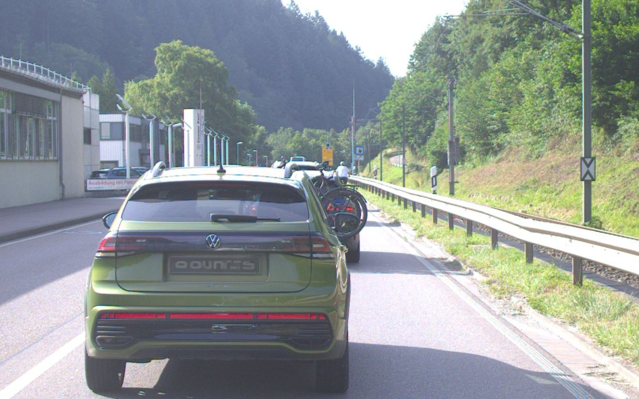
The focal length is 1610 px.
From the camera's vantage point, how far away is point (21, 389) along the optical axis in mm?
10845

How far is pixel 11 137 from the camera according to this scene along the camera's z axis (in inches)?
1861

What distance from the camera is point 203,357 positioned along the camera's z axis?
9497 mm

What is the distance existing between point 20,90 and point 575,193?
28176 millimetres

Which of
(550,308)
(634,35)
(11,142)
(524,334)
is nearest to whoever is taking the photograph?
(524,334)

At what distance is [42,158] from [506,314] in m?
37.8

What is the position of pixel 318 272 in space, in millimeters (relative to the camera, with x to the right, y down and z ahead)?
(-7, 435, 9662)

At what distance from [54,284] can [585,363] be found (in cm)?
924

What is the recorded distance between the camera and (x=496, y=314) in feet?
55.3

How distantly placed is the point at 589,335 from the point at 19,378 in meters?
5.15

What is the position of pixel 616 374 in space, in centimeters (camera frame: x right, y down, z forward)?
(219, 129, 1189)

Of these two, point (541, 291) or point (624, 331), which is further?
point (541, 291)

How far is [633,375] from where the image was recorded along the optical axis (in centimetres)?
1166

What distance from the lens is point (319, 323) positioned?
9.56m

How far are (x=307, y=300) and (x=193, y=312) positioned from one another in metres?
0.68

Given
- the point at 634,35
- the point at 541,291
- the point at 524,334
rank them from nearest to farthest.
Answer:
1. the point at 524,334
2. the point at 541,291
3. the point at 634,35

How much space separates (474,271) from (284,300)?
14266 millimetres

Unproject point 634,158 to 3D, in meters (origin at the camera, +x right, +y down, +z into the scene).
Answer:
(13.50, -1.75, 69.00)

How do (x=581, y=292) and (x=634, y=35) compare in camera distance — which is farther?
(x=634, y=35)

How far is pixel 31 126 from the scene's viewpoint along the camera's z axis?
50.9 meters

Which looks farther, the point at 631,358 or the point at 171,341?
the point at 631,358

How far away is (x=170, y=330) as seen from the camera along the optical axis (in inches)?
374

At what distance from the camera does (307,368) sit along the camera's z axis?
955 centimetres
